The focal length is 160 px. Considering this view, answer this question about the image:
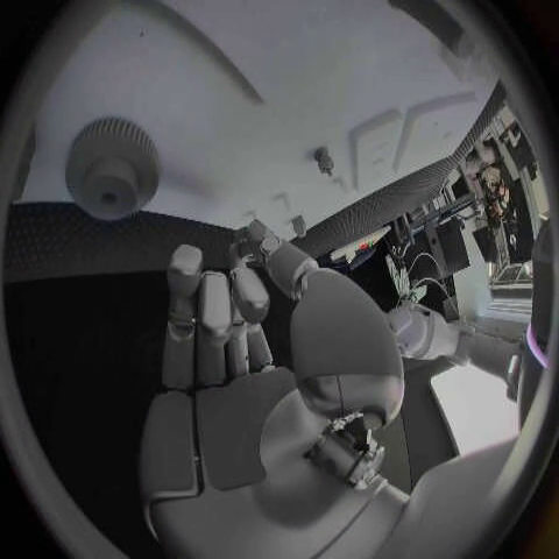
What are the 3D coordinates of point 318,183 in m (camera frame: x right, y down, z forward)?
(0.052, -0.092, 0.171)

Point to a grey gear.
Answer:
[111, 167]

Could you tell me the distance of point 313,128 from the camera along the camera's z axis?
0.097 meters

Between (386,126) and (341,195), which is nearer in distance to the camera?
(386,126)

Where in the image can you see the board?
(292, 83)

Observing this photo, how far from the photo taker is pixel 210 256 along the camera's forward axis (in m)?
0.260

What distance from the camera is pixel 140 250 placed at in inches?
5.85

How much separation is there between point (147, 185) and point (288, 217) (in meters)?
0.188

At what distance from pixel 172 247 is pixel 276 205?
0.467 ft

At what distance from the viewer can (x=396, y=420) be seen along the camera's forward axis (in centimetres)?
122.8

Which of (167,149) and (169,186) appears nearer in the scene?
(167,149)

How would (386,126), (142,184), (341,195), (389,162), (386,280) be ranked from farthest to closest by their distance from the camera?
(386,280) → (341,195) → (389,162) → (386,126) → (142,184)

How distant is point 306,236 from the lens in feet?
1.200

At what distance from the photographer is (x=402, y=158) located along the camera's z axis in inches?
5.72

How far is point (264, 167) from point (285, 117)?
4.3 cm

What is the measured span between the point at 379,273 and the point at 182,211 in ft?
10.434

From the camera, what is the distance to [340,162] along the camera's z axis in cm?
14.2

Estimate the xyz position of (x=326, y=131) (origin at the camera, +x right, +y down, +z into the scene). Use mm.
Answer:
(41, -96, 101)

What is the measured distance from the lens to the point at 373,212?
359mm
